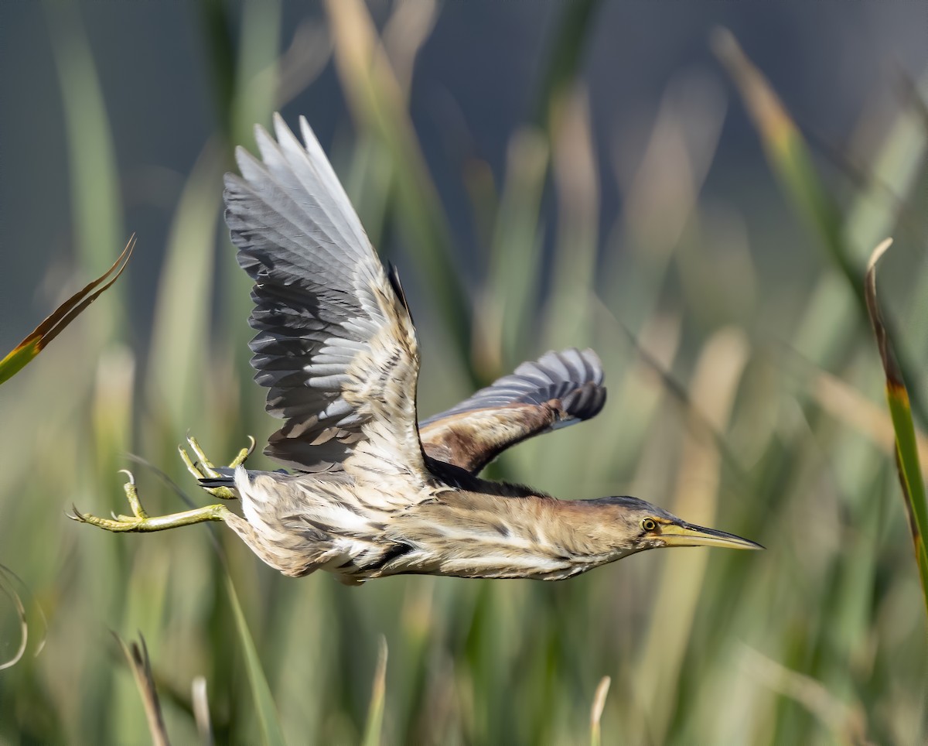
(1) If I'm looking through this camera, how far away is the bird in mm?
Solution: 738 mm
